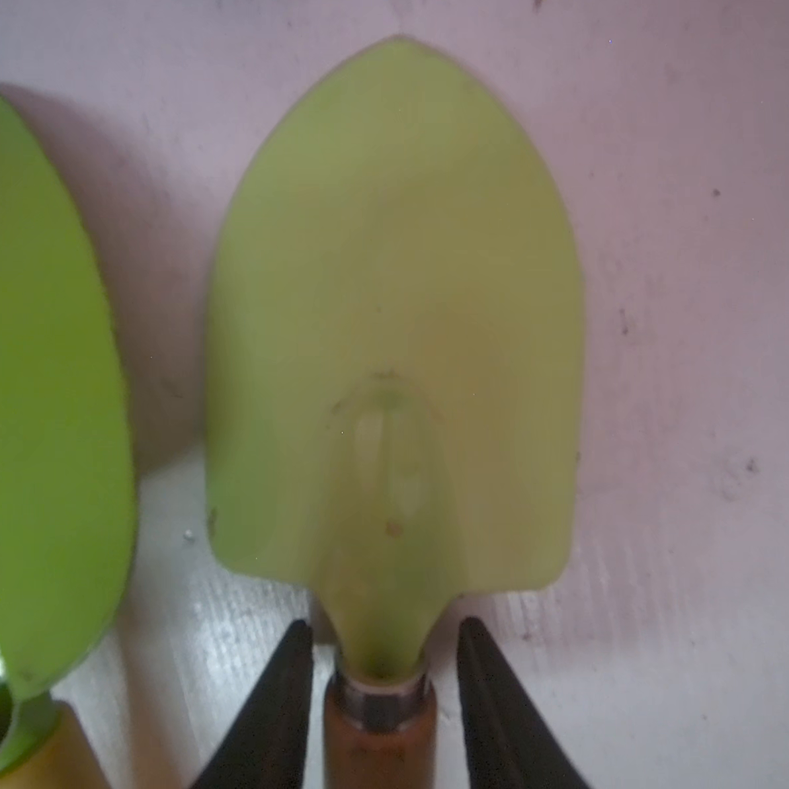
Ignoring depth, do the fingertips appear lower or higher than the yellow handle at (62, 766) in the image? higher
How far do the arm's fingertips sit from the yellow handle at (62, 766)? 6.3 centimetres
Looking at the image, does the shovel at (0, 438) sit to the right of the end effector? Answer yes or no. no
